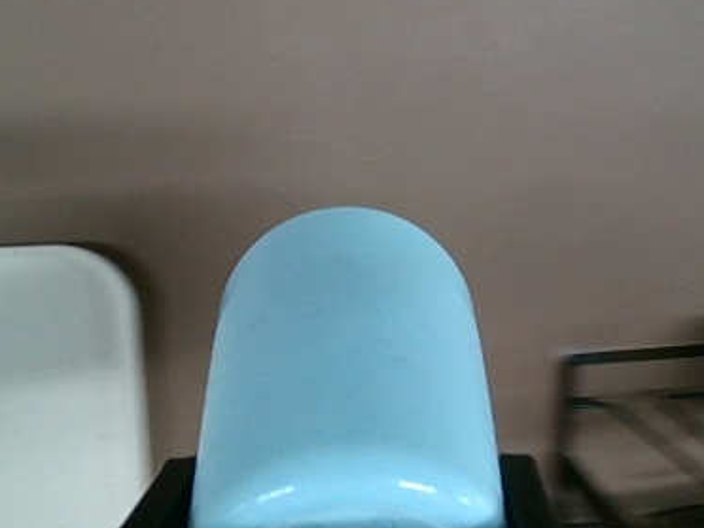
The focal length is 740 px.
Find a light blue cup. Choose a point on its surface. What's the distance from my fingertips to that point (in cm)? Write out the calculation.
Where the fingertips would meet: pixel (351, 488), depth: about 16.4 cm
Light blue cup: pixel (347, 519), depth: about 11.1 cm
Forward = object depth - fingertip depth = 11.1 - 16.4 = -5.3 cm
Right of the fingertips: about 0.3 cm
Down from the fingertips: about -1.5 cm
Distance = sqrt(forward^2 + right^2 + down^2) = sqrt((-5.3)^2 + 0.3^2 + (-1.5)^2) = 5.5 cm
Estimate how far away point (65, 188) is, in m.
0.336
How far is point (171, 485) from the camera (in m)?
0.144
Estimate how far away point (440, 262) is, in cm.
17.3
